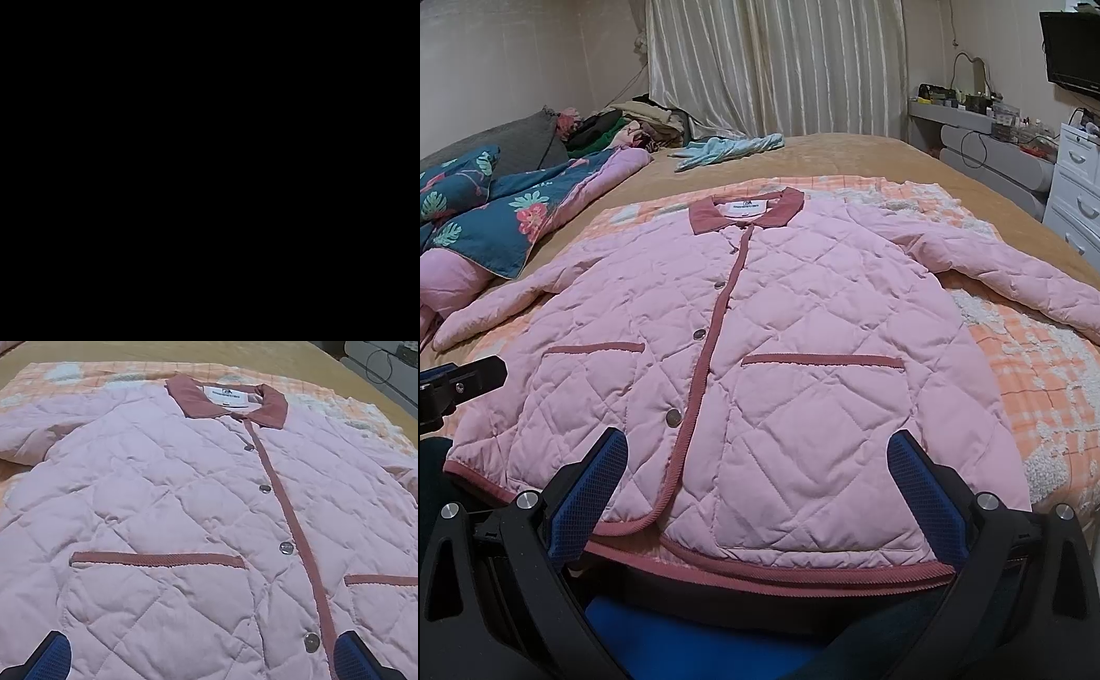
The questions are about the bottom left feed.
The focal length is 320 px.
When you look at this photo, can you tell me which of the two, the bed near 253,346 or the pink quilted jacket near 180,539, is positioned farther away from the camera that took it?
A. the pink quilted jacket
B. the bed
B
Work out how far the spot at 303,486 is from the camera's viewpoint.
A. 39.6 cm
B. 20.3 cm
A
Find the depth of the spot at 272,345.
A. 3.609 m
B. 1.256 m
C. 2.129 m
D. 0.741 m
B
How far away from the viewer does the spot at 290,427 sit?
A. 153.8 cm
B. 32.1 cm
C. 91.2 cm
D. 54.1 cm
D
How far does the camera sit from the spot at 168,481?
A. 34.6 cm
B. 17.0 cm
A
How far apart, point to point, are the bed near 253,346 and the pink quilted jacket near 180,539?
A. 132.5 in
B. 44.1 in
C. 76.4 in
B
